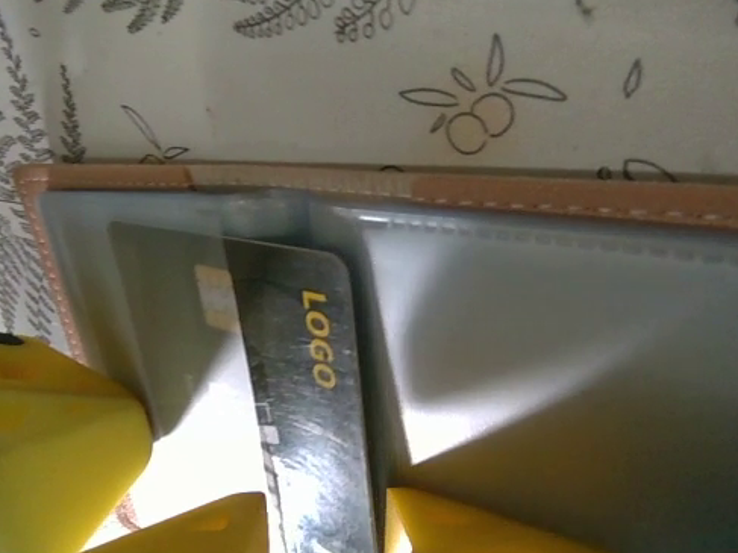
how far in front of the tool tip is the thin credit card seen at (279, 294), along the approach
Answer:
approx. 12 millimetres
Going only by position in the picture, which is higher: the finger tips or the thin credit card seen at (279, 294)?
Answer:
the thin credit card seen at (279, 294)
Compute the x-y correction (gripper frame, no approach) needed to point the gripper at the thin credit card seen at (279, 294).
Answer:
7 millimetres to the left, then 34 millimetres up
